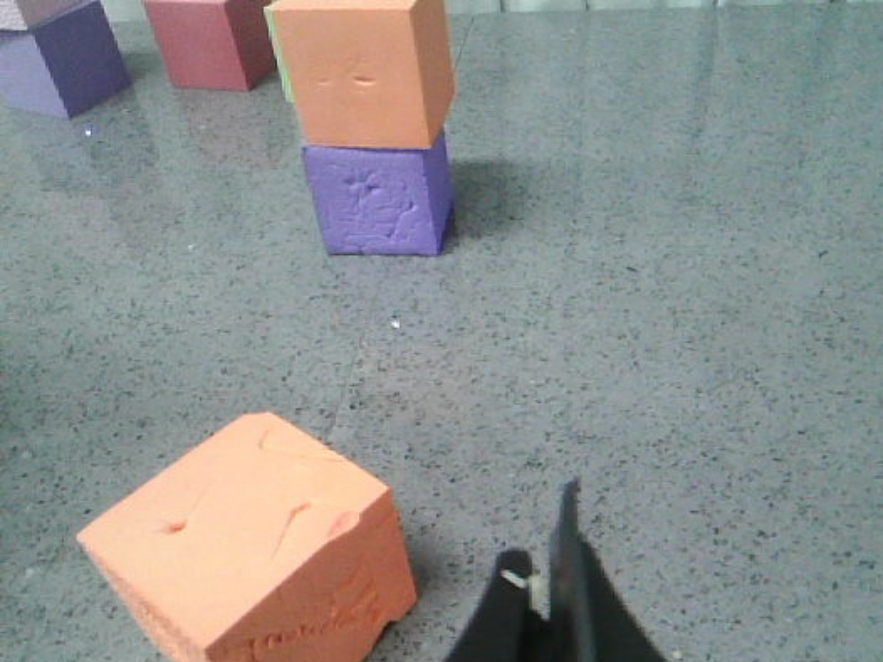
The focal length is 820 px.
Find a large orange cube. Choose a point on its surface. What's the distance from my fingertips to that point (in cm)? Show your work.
Where the fingertips would meet: pixel (553, 610), depth ≈ 11.7 cm
Large orange cube: pixel (366, 63), depth ≈ 35.7 cm
Forward = object depth − fingertip depth = 35.7 − 11.7 = 24.0 cm
Right of the fingertips ≈ -7.4 cm
Down from the fingertips ≈ -16.9 cm
Distance = √(forward² + right² + down²) = √(24.0² + (-7.4)² + (-16.9)²) = 30.3 cm
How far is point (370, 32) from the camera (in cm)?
34.8
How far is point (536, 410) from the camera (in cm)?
34.0
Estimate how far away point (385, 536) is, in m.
0.244
